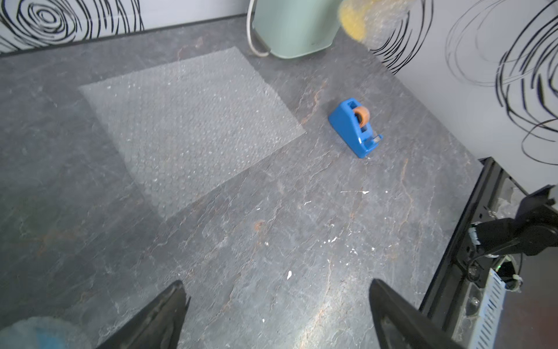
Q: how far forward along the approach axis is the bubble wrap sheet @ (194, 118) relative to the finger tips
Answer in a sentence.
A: The fingertips would draw level with the bubble wrap sheet @ (194, 118) after a forward move of 0.294 m.
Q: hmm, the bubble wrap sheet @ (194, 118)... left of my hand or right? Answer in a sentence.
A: With respect to the fingers, the bubble wrap sheet @ (194, 118) is located on the left.
